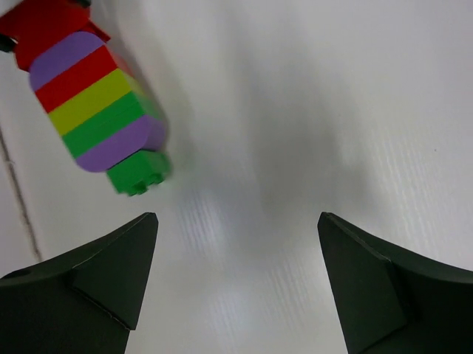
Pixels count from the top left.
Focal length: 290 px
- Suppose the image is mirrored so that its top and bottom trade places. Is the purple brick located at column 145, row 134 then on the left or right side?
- left
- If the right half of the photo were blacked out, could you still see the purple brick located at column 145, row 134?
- yes
